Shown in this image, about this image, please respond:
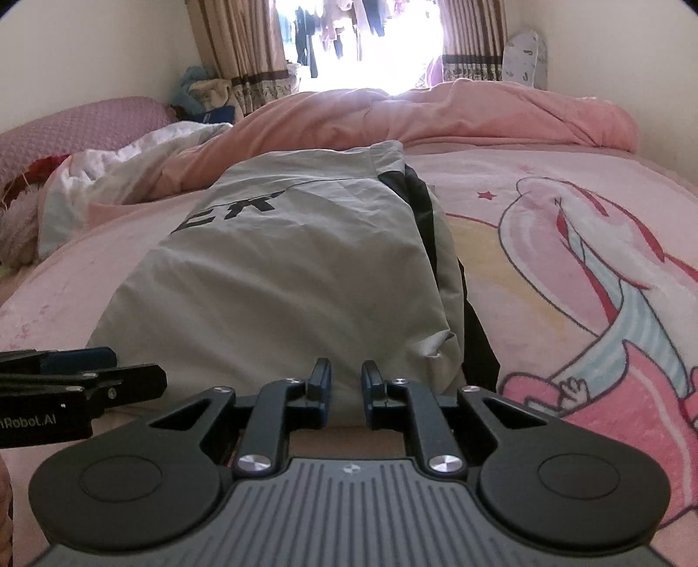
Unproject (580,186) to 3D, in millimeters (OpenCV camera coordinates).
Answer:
(323, -146, 355)

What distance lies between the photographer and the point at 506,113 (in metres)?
0.70

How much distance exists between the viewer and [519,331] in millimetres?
169

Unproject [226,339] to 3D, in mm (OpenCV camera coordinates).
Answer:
(-62, 25, 154)

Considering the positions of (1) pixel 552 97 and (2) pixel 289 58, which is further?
(2) pixel 289 58

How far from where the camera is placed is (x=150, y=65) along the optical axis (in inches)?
63.15

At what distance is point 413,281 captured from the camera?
159mm

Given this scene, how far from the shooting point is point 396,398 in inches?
3.72

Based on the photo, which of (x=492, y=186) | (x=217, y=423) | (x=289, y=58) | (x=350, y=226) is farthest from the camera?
(x=289, y=58)

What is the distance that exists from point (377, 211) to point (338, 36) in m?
3.33

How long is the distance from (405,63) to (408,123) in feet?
7.92

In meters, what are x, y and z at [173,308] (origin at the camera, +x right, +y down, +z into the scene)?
(-0.100, 0.010, 0.164)

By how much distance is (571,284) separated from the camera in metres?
0.20

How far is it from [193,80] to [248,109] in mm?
618

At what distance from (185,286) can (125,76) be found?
7.784 feet

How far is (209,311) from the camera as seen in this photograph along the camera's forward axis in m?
0.16

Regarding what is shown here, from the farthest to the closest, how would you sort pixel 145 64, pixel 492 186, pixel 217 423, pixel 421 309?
pixel 145 64 > pixel 492 186 > pixel 421 309 > pixel 217 423

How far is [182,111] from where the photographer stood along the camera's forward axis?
6.174 feet

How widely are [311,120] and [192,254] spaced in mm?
643

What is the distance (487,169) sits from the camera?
0.42 metres

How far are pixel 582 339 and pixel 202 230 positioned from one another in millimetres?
243

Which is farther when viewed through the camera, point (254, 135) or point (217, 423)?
point (254, 135)
